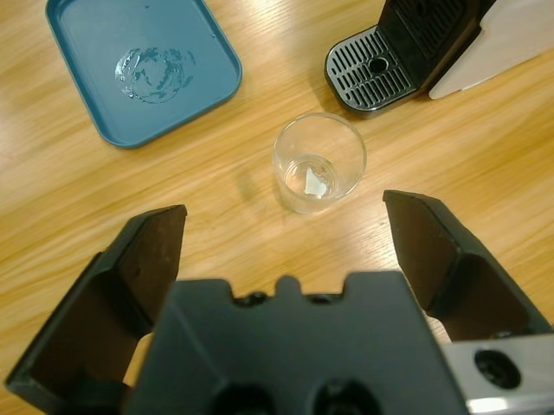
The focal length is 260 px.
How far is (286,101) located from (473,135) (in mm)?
209

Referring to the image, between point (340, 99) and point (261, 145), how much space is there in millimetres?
94

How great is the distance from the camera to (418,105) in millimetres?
286

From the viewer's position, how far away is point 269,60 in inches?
11.53

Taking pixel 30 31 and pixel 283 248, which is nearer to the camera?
pixel 283 248

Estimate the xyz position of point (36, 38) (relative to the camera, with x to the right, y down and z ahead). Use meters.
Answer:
(-0.298, -0.225, 0.294)

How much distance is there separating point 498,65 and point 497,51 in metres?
0.047

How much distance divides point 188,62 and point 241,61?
0.060m

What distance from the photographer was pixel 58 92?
11.30 inches

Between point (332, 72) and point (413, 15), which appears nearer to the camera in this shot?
point (413, 15)

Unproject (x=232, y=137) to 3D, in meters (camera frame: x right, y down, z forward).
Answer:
(-0.055, -0.096, 0.283)

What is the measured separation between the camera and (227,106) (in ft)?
0.940

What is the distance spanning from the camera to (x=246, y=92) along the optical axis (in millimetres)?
288

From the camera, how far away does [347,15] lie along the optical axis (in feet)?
0.981

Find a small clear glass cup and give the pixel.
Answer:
(319, 163)

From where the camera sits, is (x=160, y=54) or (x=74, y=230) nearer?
(x=74, y=230)

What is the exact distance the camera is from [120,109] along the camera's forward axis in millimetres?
285

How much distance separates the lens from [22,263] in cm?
26.6
